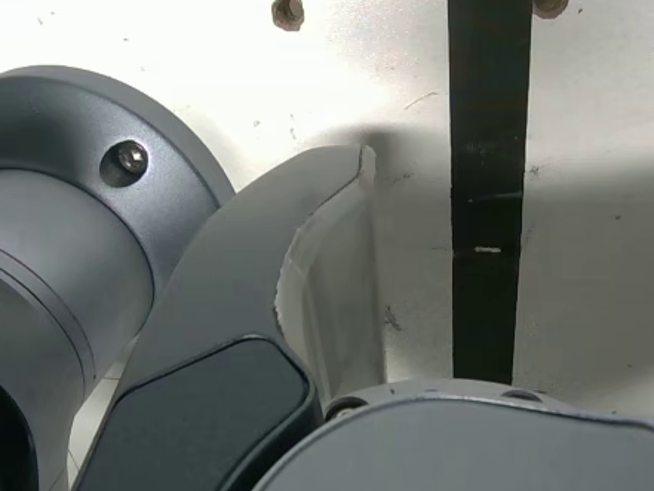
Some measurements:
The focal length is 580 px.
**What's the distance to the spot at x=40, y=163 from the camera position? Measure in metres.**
Approx. 0.161 metres.

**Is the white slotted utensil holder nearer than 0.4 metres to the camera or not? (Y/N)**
I don't see any white slotted utensil holder in this image.

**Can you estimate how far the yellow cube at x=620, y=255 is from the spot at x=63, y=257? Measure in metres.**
I don't see any yellow cube in this image.

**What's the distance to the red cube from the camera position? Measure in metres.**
I can't see the red cube here.

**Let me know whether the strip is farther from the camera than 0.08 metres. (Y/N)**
Y.

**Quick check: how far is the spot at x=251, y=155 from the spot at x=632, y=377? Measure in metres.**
Approx. 0.141 metres.

